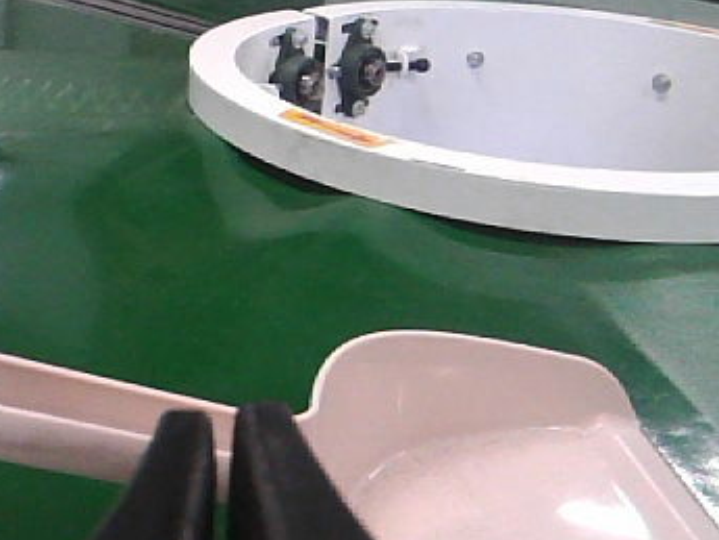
**Identify whichever of the surface at column 469, row 232 and the surface at column 196, row 351 lies farther from the camera. Tell me briefly.**
The surface at column 469, row 232 lies farther out.

**Which of the surface at column 455, row 163 and the surface at column 338, row 11 is at the front, depth-wise? Tell me briefly.**
That would be the surface at column 455, row 163.

**Depth of the surface at column 382, row 113 from the viewer? Tell me briefly.**
Looks like 1.150 m.

**depth of the surface at column 136, row 361
Tell me briefly.**
It's roughly 0.463 m from the lens.

**What depth would a depth sensor at the camera report for the surface at column 592, row 486? Tell me briefly.**
The surface at column 592, row 486 sits about 0.413 m away.

